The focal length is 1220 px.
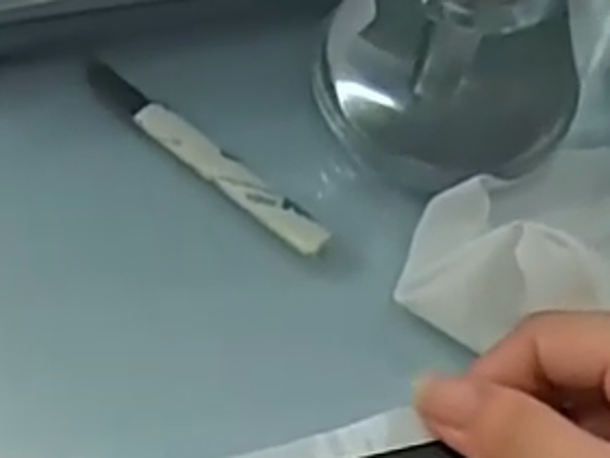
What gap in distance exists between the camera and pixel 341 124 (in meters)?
0.400

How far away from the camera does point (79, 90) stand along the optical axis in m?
0.419

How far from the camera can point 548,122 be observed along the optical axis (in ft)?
1.315

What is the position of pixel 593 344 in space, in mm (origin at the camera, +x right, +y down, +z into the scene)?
(71, 29, 309)

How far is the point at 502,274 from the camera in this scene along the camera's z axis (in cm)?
35.4

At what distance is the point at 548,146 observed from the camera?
15.79 inches

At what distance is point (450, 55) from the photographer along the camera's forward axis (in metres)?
0.394

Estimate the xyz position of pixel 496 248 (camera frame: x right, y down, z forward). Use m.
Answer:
(0.054, 0.006, 0.353)

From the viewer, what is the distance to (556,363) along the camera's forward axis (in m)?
0.315

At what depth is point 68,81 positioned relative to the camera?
0.416m

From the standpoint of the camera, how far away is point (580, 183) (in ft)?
1.308
